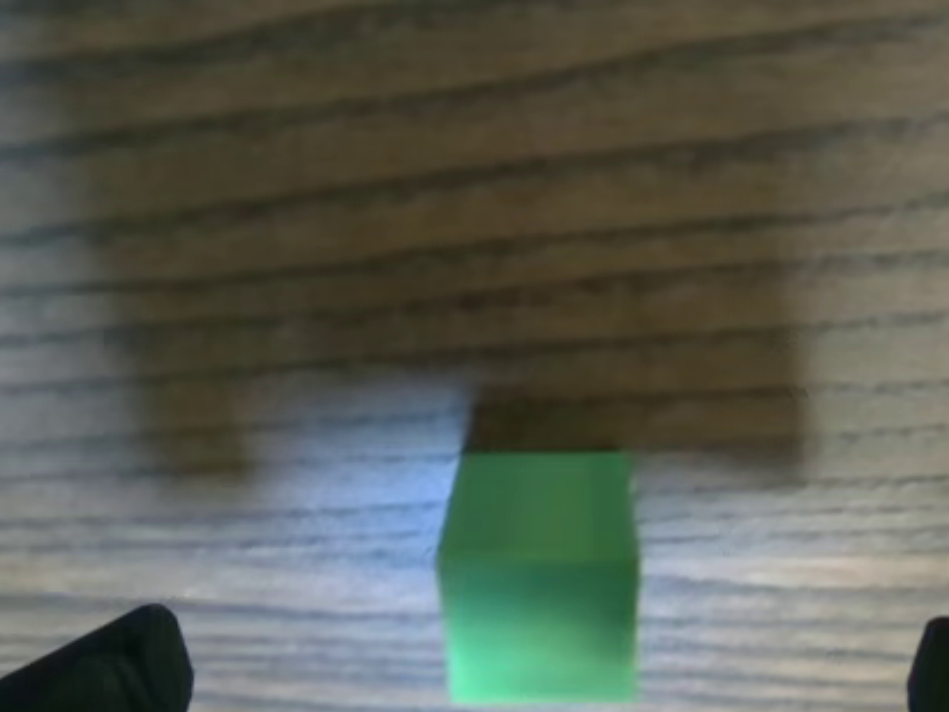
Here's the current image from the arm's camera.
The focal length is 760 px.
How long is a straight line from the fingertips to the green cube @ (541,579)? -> Estimated at 0.9 centimeters.
